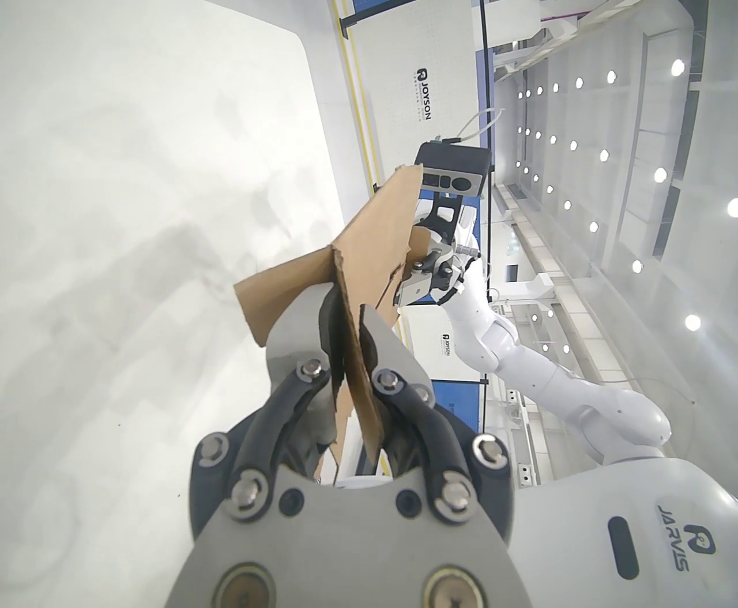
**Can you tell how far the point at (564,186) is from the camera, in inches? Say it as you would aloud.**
two hundred sixteen inches

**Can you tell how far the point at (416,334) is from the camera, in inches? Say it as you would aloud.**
one hundred fifty-eight inches

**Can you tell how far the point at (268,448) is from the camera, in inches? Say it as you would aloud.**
three inches

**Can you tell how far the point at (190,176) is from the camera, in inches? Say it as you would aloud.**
eleven inches

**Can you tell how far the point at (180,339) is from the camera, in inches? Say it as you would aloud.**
ten inches

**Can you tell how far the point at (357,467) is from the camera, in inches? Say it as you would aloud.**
eighty-nine inches

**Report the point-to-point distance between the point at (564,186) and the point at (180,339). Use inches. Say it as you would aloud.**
two hundred ninety inches

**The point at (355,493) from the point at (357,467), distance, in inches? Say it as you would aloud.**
one hundred inches

